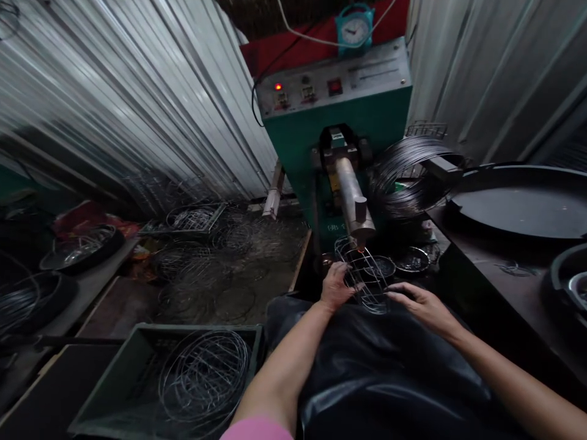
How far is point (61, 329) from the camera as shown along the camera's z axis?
34.28 inches

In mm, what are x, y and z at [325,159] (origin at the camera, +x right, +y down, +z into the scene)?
(84, -211, 512)

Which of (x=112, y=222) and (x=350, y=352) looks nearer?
(x=350, y=352)

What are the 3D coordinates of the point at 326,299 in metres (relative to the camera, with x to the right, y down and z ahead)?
(0.075, 0.238, 0.426)

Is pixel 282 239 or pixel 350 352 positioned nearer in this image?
pixel 350 352

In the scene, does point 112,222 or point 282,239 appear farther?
point 112,222

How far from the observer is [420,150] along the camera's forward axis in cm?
47.2

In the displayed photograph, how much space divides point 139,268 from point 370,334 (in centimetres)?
162.4

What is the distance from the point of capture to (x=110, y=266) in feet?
3.943

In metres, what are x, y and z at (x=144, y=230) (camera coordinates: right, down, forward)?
(-1.094, 0.106, 1.468)

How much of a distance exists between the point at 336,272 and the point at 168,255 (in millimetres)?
1293

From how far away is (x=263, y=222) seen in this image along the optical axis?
146.0cm

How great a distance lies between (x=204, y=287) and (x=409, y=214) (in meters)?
1.222

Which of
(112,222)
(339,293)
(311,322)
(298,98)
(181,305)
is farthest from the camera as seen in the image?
(112,222)

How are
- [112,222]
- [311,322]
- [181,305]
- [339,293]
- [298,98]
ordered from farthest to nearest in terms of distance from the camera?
[112,222]
[181,305]
[298,98]
[339,293]
[311,322]

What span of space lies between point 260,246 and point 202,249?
15.39 inches

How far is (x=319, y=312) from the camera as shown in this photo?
402mm

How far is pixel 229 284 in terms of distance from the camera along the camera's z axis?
118.8 centimetres

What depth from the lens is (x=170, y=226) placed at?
1373 millimetres

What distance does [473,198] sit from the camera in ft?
2.036

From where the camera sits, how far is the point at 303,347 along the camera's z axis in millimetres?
334

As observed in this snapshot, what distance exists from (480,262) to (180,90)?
1.524m

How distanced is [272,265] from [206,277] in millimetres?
409
